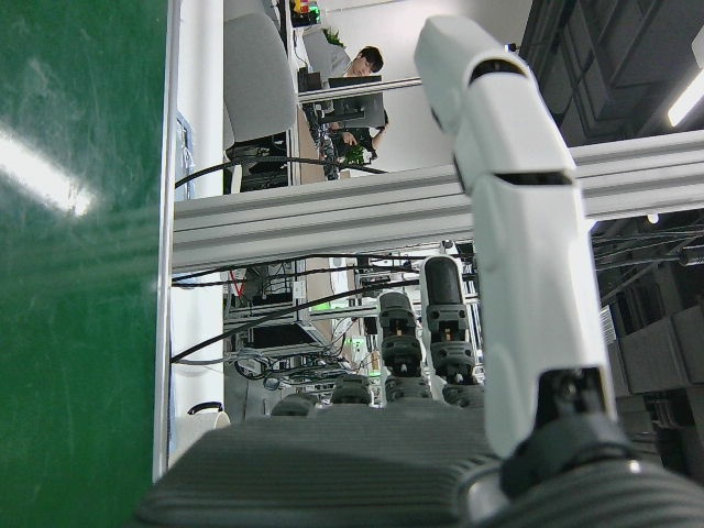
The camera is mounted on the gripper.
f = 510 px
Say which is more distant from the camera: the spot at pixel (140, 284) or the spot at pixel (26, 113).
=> the spot at pixel (140, 284)
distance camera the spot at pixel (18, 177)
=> 183 millimetres
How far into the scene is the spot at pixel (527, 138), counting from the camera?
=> 80 millimetres
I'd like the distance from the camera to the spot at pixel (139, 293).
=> 266 millimetres
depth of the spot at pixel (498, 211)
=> 77 millimetres
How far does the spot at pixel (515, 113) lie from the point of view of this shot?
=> 83 millimetres
